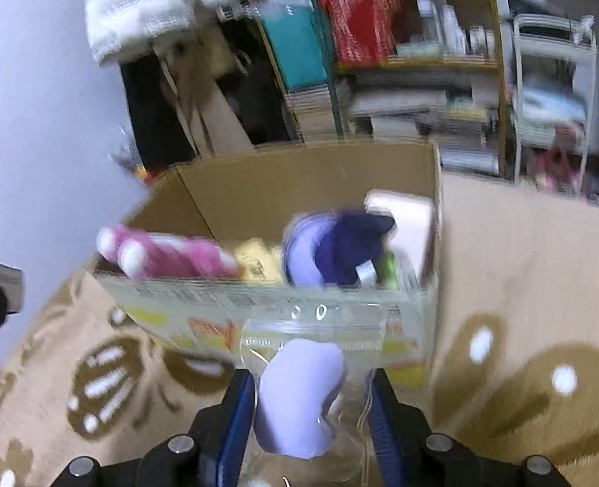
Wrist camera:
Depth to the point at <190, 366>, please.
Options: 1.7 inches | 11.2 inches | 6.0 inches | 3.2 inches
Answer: 11.2 inches
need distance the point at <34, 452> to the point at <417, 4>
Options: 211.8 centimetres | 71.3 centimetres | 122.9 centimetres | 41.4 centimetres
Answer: 122.9 centimetres
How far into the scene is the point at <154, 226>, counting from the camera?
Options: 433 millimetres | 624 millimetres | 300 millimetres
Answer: 300 millimetres
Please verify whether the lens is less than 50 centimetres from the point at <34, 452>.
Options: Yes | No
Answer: Yes
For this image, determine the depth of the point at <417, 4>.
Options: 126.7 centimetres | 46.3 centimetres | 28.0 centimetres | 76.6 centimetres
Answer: 76.6 centimetres
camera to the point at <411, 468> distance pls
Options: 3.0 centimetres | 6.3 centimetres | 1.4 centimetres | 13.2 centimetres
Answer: 6.3 centimetres
